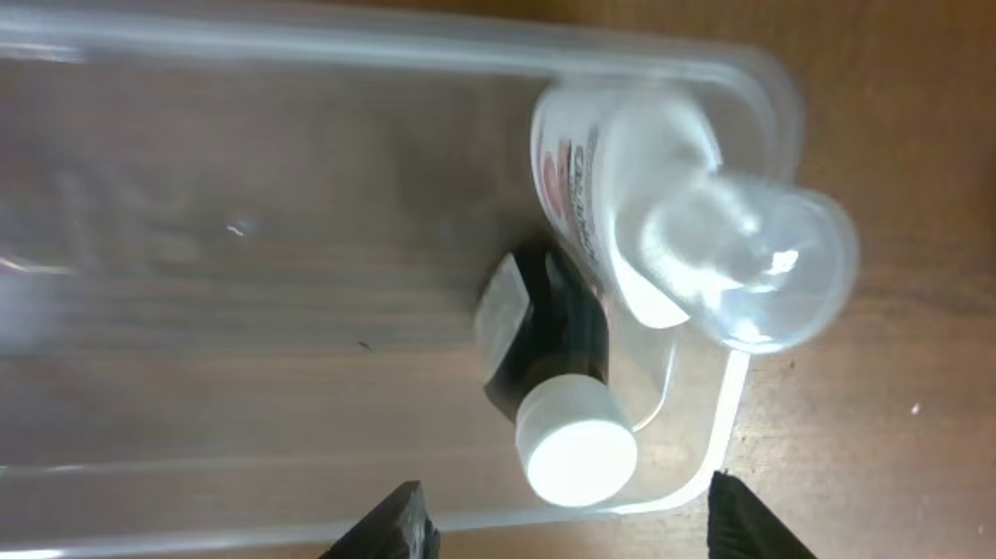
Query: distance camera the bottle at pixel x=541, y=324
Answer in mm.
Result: 174 mm
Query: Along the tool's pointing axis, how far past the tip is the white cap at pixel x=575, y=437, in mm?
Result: 40 mm
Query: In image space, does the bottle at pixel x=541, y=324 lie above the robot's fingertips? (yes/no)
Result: yes
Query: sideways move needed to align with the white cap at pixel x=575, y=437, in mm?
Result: right 7 mm
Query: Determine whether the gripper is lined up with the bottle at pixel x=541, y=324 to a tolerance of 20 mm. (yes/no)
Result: yes
